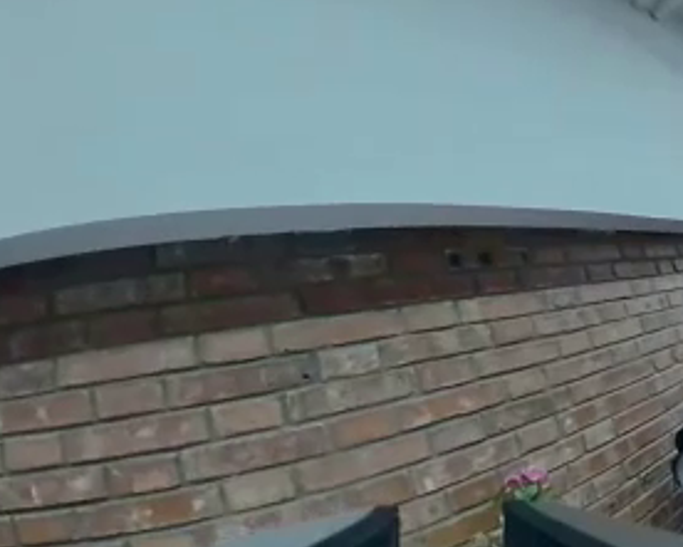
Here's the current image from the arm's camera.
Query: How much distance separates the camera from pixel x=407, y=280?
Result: around 28.3 in
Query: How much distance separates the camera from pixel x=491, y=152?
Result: around 27.5 in
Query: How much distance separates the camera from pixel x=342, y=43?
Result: around 28.0 in
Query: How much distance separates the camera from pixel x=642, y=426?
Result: around 27.7 in
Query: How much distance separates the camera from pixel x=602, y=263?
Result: around 33.9 in
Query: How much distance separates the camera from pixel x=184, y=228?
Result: around 22.9 in
